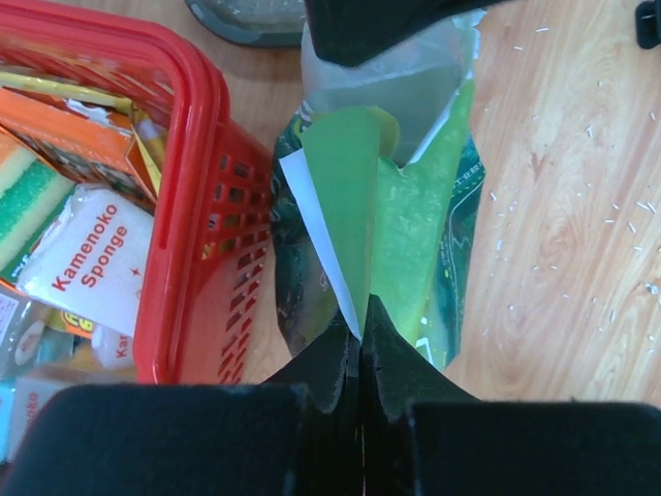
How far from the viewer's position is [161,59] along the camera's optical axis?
0.157 meters

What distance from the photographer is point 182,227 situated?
0.165 m

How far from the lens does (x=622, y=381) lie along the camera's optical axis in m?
0.376

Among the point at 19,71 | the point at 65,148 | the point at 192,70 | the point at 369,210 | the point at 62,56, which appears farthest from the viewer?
the point at 65,148

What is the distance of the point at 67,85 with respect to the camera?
22.5 centimetres

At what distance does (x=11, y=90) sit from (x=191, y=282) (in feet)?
0.529

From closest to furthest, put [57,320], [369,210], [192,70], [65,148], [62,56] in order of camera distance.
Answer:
[369,210], [192,70], [62,56], [65,148], [57,320]

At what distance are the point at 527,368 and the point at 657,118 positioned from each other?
0.781 ft

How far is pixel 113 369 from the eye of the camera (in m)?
0.333

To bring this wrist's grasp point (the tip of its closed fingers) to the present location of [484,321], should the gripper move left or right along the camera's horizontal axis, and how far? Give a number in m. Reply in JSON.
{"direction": "right", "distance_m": 0.128}

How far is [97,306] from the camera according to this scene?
10.22 inches

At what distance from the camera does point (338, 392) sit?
75mm

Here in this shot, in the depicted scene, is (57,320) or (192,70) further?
(57,320)

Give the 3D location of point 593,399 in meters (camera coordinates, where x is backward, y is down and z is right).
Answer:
(-0.383, 0.137, 0.238)

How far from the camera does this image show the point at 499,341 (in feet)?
1.277

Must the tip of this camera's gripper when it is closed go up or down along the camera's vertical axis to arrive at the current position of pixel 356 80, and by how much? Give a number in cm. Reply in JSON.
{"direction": "up", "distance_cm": 7.5}

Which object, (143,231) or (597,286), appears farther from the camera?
(597,286)

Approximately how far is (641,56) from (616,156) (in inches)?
3.20

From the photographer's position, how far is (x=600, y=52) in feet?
1.135

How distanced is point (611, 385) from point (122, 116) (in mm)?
432

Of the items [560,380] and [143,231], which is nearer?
[143,231]

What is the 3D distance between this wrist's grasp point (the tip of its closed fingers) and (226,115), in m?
0.090

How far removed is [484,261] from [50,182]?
326mm

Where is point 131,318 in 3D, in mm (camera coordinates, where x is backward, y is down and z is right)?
(-273, 42, -117)

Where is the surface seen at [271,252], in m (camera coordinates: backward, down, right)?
(-0.413, 0.004, -0.053)

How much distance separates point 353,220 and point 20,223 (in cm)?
24.7

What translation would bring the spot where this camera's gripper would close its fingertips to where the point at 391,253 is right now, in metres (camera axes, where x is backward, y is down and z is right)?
(0.008, -0.017, 0.009)
